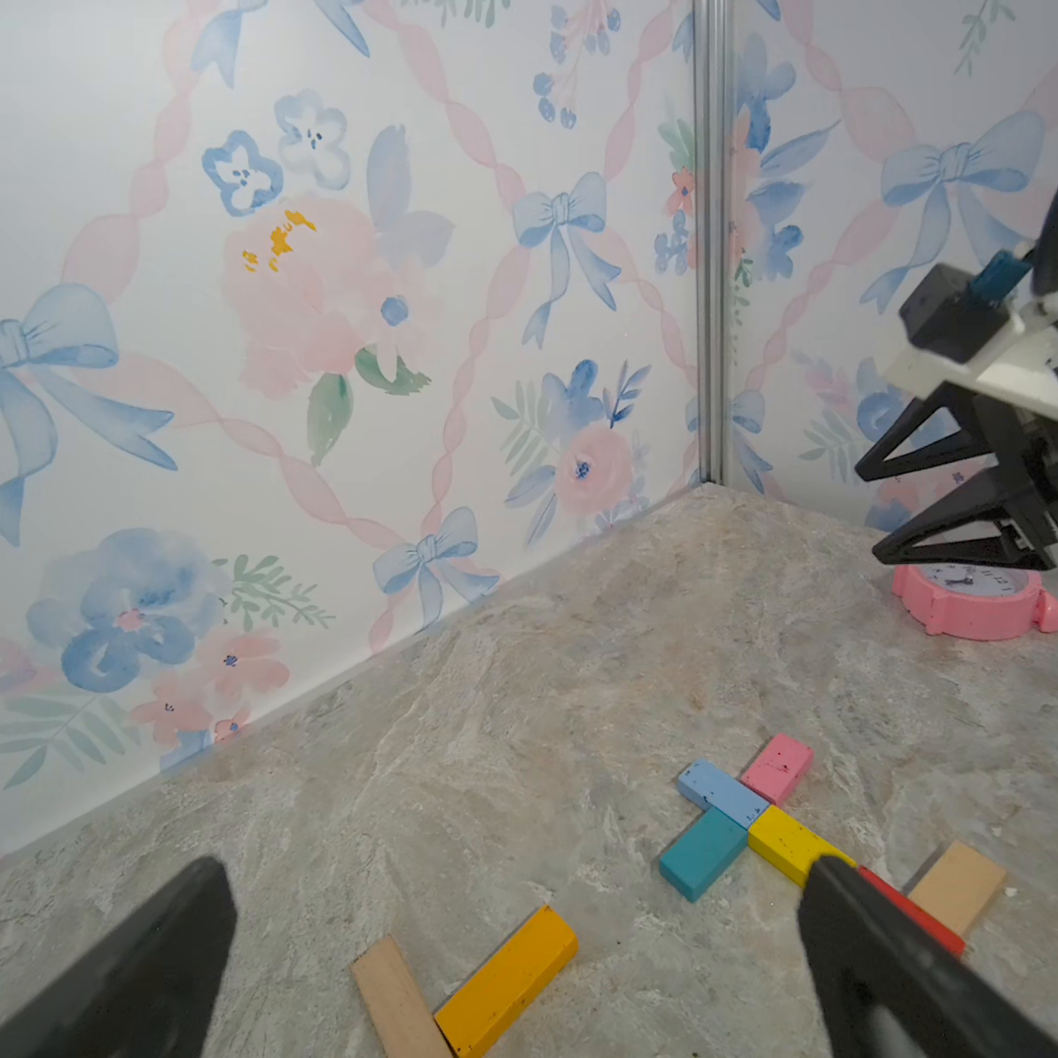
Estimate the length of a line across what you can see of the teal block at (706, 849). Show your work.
Actual size ~ 6.0 cm
Edges: (673, 884), (733, 821)
Size in pixels = sqrt((733 - 673)**2 + (884 - 821)**2) = 87 px
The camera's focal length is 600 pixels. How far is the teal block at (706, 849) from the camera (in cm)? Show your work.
Distance = focal length * actual size / size in pixels = 600 * 6.0 / 87 = 41.4 cm
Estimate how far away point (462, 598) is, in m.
0.755
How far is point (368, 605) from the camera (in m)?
0.680
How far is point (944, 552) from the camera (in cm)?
33.0
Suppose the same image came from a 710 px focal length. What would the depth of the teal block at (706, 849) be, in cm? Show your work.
Distance = focal length * actual size / size in pixels = 710 * 6.0 / 87 = 49.0 cm
